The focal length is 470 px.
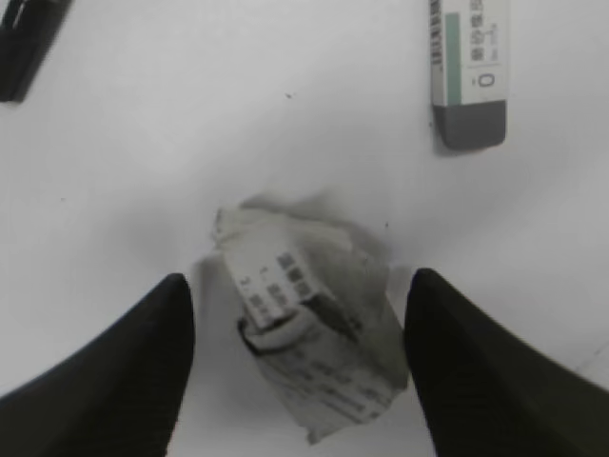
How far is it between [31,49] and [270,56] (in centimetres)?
5.7

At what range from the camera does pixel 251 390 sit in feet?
0.47

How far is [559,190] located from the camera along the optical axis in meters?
0.13

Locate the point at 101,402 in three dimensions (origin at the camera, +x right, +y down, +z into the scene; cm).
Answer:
(-3.0, 2.8, 6.8)

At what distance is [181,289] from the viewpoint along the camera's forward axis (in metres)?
0.11

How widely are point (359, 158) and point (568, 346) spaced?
0.09m

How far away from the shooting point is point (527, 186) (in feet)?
0.42

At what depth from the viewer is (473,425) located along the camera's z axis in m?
0.08

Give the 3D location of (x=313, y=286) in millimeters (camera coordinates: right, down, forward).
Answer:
(2, 17, 107)

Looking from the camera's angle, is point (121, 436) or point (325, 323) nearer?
point (121, 436)

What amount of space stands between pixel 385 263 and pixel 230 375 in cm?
5.7

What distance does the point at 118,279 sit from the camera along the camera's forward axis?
5.20 inches

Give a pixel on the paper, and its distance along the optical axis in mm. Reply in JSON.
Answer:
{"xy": [309, 328], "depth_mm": 107}

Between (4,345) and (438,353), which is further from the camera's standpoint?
(4,345)

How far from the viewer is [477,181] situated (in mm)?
127

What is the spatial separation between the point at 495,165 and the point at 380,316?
0.167ft

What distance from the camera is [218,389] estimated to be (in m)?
0.14

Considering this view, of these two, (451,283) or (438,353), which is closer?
(438,353)
